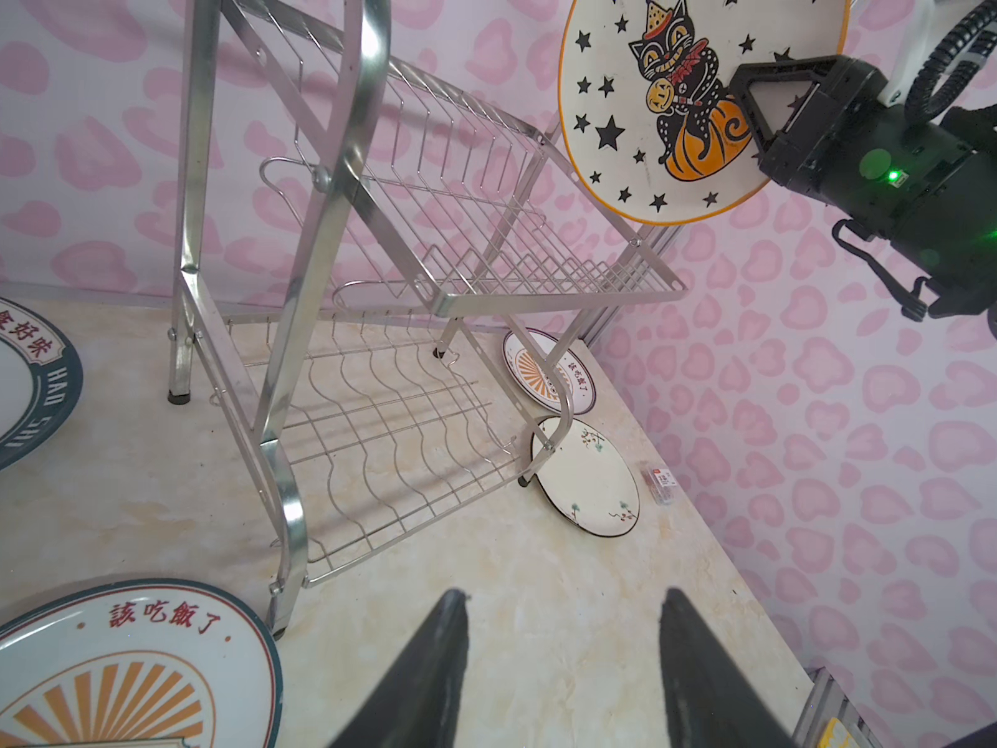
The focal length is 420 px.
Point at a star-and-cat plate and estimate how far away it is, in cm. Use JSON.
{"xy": [657, 138], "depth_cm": 35.3}
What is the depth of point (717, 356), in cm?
81.8
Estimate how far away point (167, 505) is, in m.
0.342
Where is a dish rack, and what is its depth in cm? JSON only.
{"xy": [341, 378], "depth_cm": 52.0}
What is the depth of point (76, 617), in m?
0.269
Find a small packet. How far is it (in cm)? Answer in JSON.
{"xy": [661, 481], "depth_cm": 73.7}
